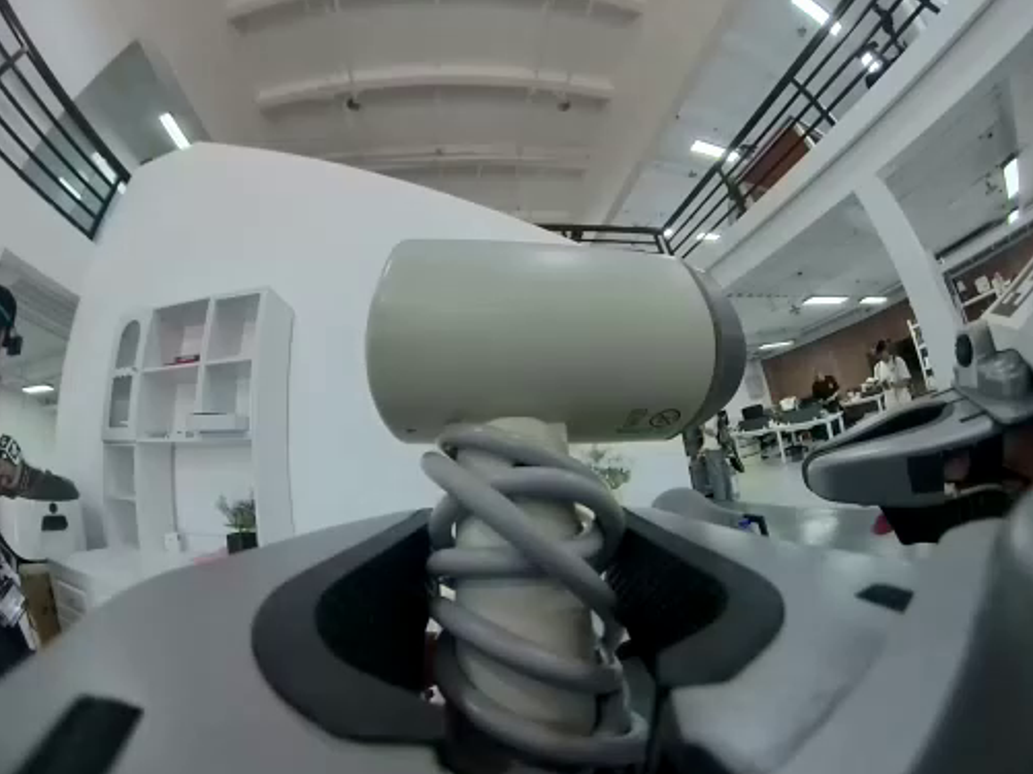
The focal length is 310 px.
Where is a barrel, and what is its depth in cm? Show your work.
Position in the image: (555, 339)
Endpoints: (555, 244), (555, 422)
Size in the image = 422 - 244 = 178 px
True size ≈ 6.2 cm
Distance from the camera = focal length · true size / size in the image = 310 · 6.2 / 178 = 10.8 cm
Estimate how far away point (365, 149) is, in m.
4.103
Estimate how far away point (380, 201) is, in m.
1.555
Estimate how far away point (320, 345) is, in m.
1.275
